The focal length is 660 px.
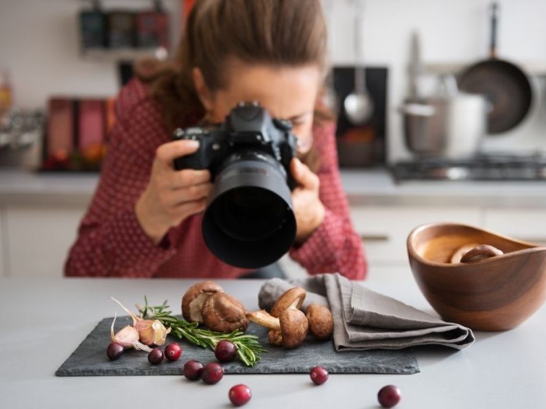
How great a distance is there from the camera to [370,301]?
2.28ft

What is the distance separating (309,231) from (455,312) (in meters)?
0.45

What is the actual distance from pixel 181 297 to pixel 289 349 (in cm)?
23

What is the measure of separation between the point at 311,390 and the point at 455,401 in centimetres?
12

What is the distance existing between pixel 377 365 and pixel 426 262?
0.14 m

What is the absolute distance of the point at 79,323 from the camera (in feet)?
2.35

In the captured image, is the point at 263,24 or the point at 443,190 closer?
the point at 263,24

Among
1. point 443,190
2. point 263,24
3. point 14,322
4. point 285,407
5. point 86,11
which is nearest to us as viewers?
point 285,407

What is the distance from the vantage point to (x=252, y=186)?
660 millimetres

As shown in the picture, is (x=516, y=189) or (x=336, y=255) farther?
(x=516, y=189)

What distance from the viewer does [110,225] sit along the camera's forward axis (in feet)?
3.58

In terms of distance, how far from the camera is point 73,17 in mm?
2108

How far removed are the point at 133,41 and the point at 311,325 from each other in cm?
162

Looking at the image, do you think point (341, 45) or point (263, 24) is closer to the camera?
point (263, 24)

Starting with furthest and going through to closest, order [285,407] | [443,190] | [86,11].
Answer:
[86,11] → [443,190] → [285,407]

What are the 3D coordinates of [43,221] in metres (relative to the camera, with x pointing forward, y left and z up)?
(1.68, 0.58, -0.04)

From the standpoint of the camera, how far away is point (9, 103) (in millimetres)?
2149

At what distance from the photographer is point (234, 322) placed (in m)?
0.66

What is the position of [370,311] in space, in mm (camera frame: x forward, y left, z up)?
(646, -96, -106)

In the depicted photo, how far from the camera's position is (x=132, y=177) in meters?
1.22

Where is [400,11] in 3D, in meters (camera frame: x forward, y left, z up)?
(2.05, -0.40, 0.61)

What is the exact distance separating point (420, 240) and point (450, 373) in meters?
0.20

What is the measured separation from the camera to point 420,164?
1787mm
